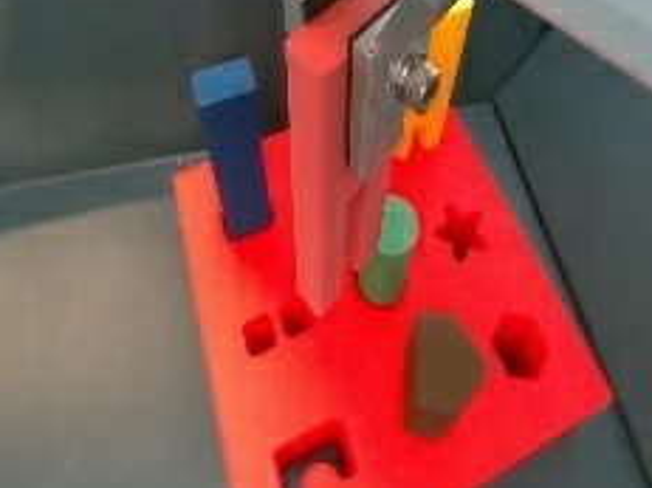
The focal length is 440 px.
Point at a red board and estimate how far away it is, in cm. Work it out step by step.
Pixel: (286, 382)
Edge pixels: (211, 372), (559, 303)
Apparent size = √((559 − 211)² + (372 − 303)²) = 355 px
True size ≈ 23.3 cm
Distance from the camera = focal length × true size / apparent size = 440 × 23.3 / 355 = 28.9 cm
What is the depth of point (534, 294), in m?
0.299
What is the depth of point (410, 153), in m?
0.351
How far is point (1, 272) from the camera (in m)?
0.354
